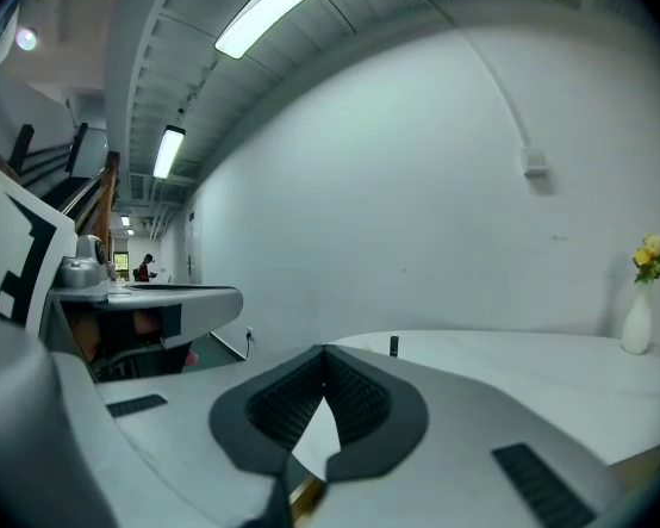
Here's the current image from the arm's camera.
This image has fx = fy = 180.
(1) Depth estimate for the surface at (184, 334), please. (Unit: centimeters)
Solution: ~8.7 cm.
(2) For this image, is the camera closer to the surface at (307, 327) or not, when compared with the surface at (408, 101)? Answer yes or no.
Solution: No.
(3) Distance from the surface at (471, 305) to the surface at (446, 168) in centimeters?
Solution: ~50.9 cm.
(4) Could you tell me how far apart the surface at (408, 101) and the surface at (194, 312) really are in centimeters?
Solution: ~100.6 cm.
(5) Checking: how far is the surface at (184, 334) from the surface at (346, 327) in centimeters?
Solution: ~82.8 cm.
